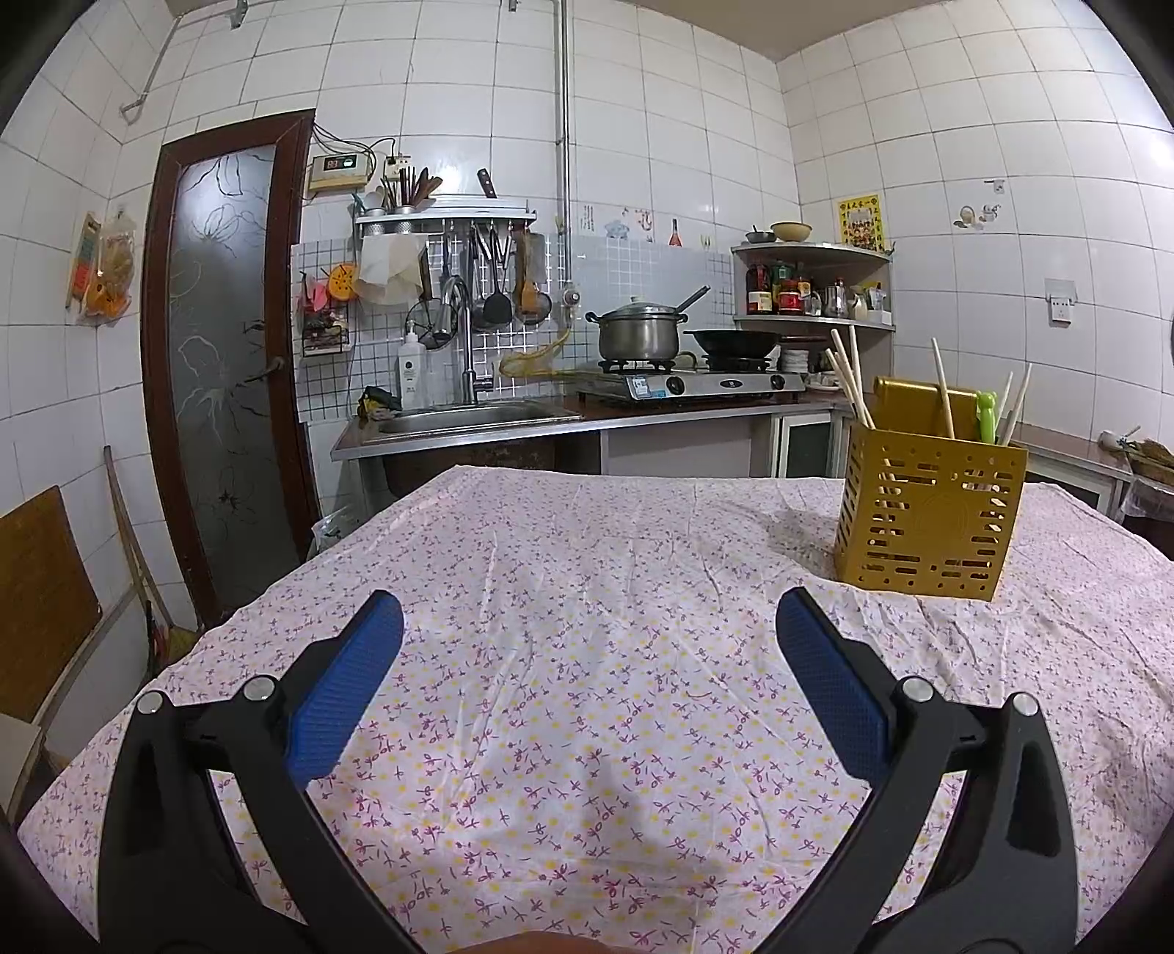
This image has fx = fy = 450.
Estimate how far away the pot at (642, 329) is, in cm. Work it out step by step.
Real span ≈ 17.5 cm
Edges: (647, 302), (659, 361)
Apparent span = √((659 - 647)² + (361 - 302)²) = 60 px
Depth = focal length × real span / apparent span = 450 × 17.5 / 60 = 131.2 cm
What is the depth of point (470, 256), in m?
1.283
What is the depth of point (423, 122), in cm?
116.4
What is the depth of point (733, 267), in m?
1.823
